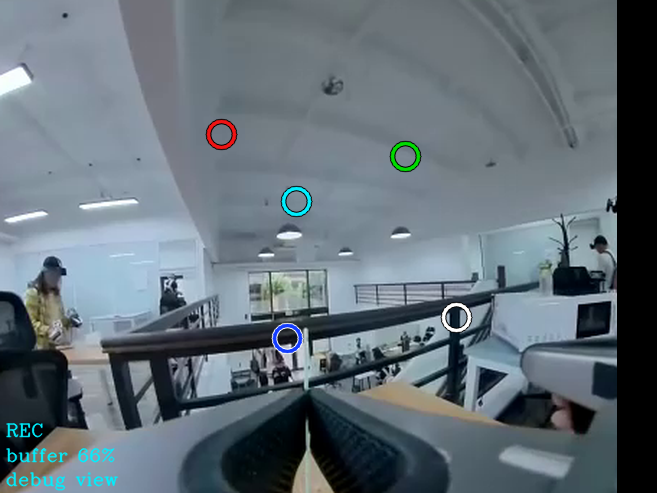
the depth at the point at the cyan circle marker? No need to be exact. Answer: Somewhere near 6.0 m.
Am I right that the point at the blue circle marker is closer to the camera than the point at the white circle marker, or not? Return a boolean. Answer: true
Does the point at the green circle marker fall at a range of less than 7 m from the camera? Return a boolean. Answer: true
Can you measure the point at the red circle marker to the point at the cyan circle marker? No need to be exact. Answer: Approximately 2.8 m.
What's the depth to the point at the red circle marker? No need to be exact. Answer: Estimated at 3.4 m.
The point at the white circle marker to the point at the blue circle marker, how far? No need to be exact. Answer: 1.0 m or so.
